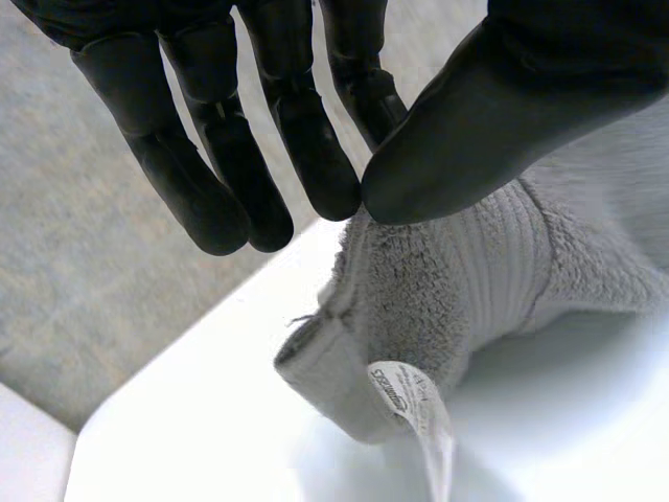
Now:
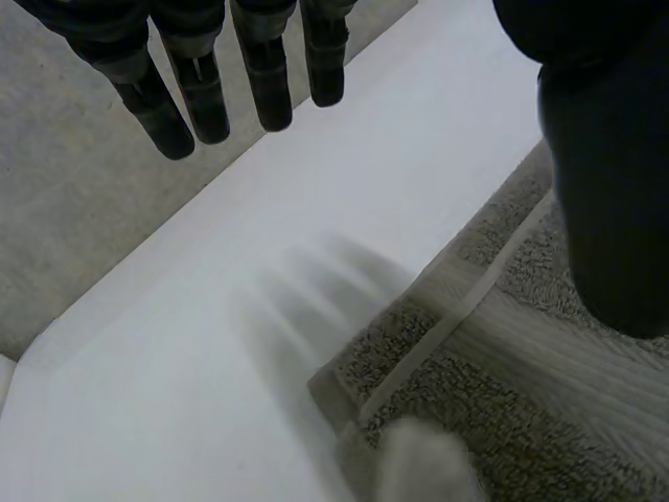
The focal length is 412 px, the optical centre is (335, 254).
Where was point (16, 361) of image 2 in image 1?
[77, 433]
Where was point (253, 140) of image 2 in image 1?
[305, 227]
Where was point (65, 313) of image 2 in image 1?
[124, 387]
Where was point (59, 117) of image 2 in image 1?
[138, 210]
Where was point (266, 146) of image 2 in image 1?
[318, 235]
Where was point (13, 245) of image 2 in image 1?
[86, 323]
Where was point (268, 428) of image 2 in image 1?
out of view
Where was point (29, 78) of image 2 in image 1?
[118, 179]
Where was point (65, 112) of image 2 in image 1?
[143, 206]
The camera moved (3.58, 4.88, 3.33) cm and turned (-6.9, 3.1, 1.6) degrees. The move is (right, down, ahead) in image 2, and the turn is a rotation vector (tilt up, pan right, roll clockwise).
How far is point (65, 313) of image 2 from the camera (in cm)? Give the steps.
Same point in image 1: (124, 387)
Lens distortion: small
Corrected for the turn = (124, 387) rotated by (6.9, -3.1, -1.6) degrees = (106, 343)
Disparity in x = 106 − 65 = 41 px
Pixels from centre = 106 − 335 = -229 px
Depth = (focal length × move right − pixels from centre × move ahead) ÷ disparity = (412 × 3.58 − (-229) × 3.33) ÷ 41 = (1474.96 − (-762.57)) ÷ 41 = 2237.53 ÷ 41 = 54.6 cm
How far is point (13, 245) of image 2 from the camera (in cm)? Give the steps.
Same point in image 1: (86, 323)
Lens distortion: small
Corrected for the turn = (86, 323) rotated by (6.9, -3.1, -1.6) degrees = (60, 282)
Disparity in x = 60 − 13 = 47 px
Pixels from centre = 60 − 335 = -275 px
Depth = (focal length × move right − pixels from centre × move ahead) ÷ disparity = (412 × 3.58 − (-275) × 3.33) ÷ 47 = (1474.96 − (-915.75)) ÷ 47 = 2390.71 ÷ 47 = 50.9 cm
